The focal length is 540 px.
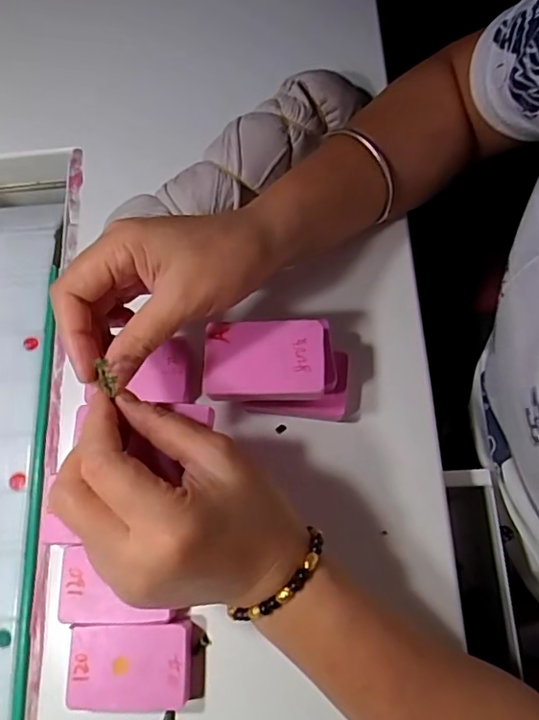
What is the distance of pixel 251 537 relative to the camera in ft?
0.775

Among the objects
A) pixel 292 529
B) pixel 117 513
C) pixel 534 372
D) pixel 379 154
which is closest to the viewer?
pixel 117 513

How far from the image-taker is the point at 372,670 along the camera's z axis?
0.252m

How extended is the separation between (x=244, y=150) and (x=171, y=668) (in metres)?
0.324

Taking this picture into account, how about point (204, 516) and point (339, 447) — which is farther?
point (339, 447)

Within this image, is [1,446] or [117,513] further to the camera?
[1,446]

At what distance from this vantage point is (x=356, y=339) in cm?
37.2

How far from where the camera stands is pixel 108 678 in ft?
1.006

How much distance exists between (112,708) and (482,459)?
11.44 inches

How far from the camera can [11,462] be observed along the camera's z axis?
1.183 ft

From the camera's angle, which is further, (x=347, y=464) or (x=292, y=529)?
(x=347, y=464)

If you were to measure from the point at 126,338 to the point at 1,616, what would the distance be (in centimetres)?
20.0

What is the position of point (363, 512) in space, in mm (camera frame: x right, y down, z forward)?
(60, 96, 342)

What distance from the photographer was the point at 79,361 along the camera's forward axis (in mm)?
266

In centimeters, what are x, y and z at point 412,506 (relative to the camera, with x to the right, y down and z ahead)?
(9.1, 9.3, 34.3)

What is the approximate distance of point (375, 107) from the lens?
0.351 metres

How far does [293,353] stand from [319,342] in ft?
0.056

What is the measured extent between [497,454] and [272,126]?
0.281 meters

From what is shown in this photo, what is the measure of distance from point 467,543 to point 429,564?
11.3 cm

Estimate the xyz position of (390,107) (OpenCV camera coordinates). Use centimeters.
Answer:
(7.8, -16.3, 34.8)

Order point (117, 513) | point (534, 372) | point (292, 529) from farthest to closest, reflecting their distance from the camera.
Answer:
point (534, 372) > point (292, 529) > point (117, 513)

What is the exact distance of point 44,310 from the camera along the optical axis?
1.287 ft

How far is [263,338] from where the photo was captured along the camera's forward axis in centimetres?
31.9
